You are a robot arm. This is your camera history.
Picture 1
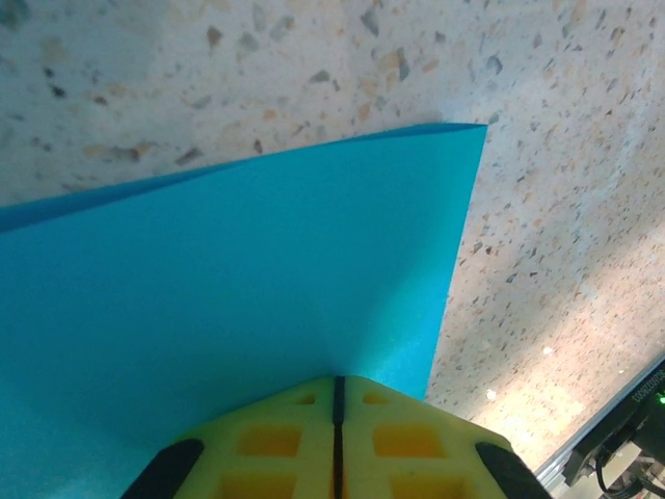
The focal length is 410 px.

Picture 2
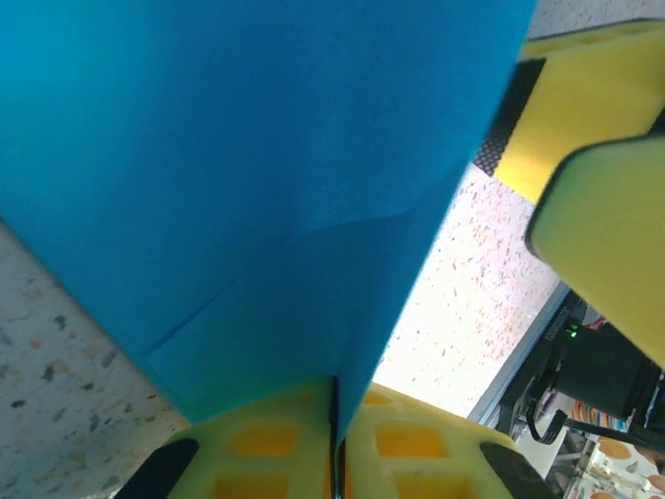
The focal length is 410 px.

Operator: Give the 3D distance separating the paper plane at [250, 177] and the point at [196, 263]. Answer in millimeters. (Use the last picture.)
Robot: 19
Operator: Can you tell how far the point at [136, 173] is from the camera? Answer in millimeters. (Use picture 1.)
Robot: 48
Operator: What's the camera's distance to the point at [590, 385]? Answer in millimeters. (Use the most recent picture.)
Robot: 320
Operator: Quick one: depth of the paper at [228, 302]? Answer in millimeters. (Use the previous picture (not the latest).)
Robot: 62
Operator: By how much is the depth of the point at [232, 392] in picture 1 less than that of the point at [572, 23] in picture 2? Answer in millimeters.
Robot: 109
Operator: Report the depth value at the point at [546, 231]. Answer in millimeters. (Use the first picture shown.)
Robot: 115
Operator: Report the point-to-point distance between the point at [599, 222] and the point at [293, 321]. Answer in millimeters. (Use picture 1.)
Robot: 115
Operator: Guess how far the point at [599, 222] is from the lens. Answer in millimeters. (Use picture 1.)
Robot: 133
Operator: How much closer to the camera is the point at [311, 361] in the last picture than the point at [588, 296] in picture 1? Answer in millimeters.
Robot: 72
